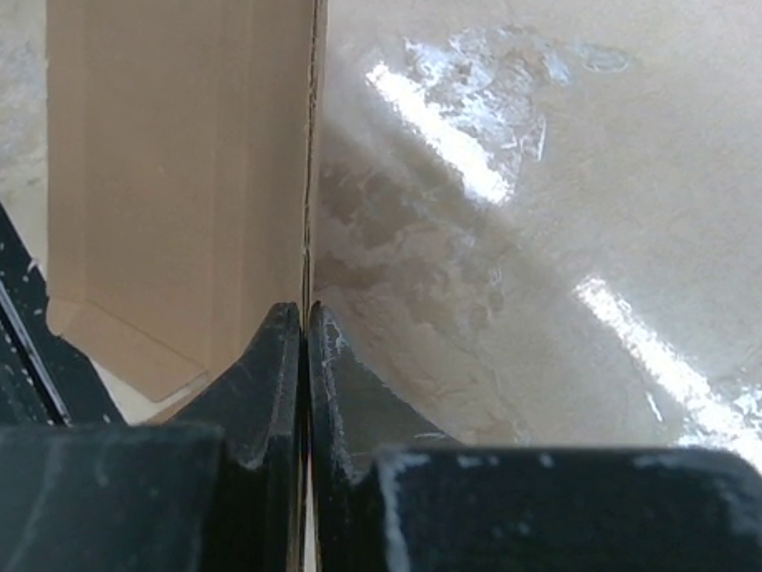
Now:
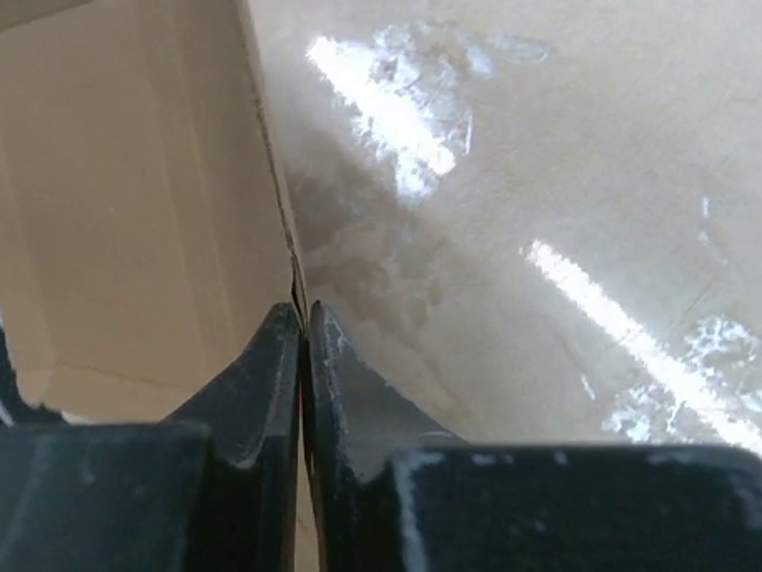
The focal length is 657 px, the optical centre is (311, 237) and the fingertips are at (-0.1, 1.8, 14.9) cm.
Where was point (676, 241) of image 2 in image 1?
[758, 262]
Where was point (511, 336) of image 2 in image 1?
[574, 349]
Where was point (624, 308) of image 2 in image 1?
[698, 328]
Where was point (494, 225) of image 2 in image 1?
[563, 234]
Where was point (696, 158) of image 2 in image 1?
out of view
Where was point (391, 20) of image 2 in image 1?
[468, 24]
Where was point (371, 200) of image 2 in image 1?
[436, 202]
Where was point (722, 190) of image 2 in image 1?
out of view
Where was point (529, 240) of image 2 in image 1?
[599, 251]
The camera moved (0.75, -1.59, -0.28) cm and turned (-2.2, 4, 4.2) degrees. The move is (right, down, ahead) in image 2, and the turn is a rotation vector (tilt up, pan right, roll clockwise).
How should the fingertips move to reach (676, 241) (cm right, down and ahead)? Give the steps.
Same point in image 1: (758, 262)
Lens distortion: small
Without the rotation = (758, 262) rotated by (2.2, -4, -4.2) degrees = (694, 206)
Shift in y = 206 - 241 = -35 px
Pixels from centre = 206 - 237 = -31 px
Depth = (focal length × move down - pixels from centre × move ahead) / shift = (657 × (-1.59) - (-31) × (-0.28)) / (-35) = (-1044.63 - 8.68) / (-35) = -1053.31 / (-35) = 30.1 cm
Right of the camera ≈ 17.0 cm
Down from the camera ≈ 0.2 cm
Offset = (right, down, depth) - fingertips = (17.0, 0.2, 30.1) - (-0.1, 1.8, 14.9) = (17.1, -1.6, 15.2) cm
Is that point where the fingertips would close? no
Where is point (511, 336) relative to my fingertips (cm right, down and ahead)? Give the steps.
Same point in image 1: (574, 349)
Lens distortion: small
Without the rotation = (574, 349) rotated by (2.2, -4, -4.2) degrees = (527, 303)
Shift in y = 303 - 336 = -33 px
Pixels from centre = 303 - 237 = 66 px
Depth = (focal length × move down - pixels from centre × move ahead) / shift = (657 × (-1.59) - 66 × (-0.28)) / (-33) = (-1044.63 - (-18.48)) / (-33) = -1026.15 / (-33) = 31.1 cm
Right of the camera = (x - centre x) × depth / focal length = (511 - 311) × 31.1 / 657 = 9.5 cm
Down from the camera = (y - centre y) × depth / focal length = (336 - 237) × 31.1 / 657 = 4.7 cm
Offset = (right, down, depth) - fingertips = (9.5, 4.7, 31.1) - (-0.1, 1.8, 14.9) = (9.6, 2.9, 16.2) cm
Is that point where the fingertips would close? no
